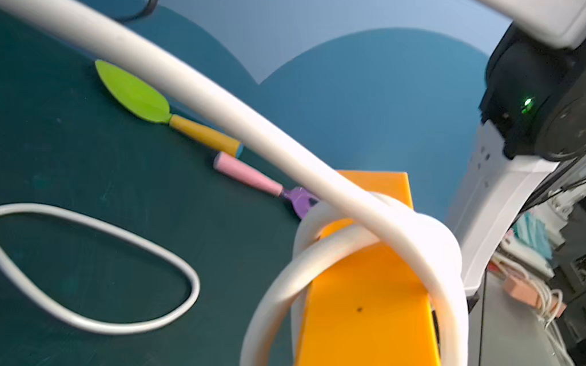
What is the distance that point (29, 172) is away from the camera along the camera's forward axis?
0.424 meters

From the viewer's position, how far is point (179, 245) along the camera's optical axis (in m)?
0.449

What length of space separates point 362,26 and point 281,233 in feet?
0.996

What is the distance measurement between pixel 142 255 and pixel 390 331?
0.376m

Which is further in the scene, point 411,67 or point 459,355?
point 411,67

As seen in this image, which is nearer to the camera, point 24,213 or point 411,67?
point 24,213

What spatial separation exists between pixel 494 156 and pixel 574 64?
100 millimetres

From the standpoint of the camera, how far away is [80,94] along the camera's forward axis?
1.735 ft

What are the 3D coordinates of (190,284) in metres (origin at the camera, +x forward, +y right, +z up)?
(0.422, -0.103, -0.100)

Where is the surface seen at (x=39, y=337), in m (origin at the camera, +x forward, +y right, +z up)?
(0.331, -0.190, -0.113)

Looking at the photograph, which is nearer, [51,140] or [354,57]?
[51,140]

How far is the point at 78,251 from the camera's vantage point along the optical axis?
0.392 meters

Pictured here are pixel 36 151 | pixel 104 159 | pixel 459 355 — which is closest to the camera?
pixel 459 355

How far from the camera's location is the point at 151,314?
0.383m

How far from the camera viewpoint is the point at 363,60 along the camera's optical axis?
59.5 cm

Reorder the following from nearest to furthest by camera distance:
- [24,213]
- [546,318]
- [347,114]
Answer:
1. [24,213]
2. [347,114]
3. [546,318]

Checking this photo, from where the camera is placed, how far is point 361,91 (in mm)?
623

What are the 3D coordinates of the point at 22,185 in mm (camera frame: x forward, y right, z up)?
(411, -244, -4)

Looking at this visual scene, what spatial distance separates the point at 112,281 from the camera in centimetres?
38.7

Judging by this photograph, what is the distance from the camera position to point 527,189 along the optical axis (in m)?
0.317

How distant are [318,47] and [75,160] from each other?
1.109 feet

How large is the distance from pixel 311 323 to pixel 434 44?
0.578 metres

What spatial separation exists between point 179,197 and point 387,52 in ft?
1.174
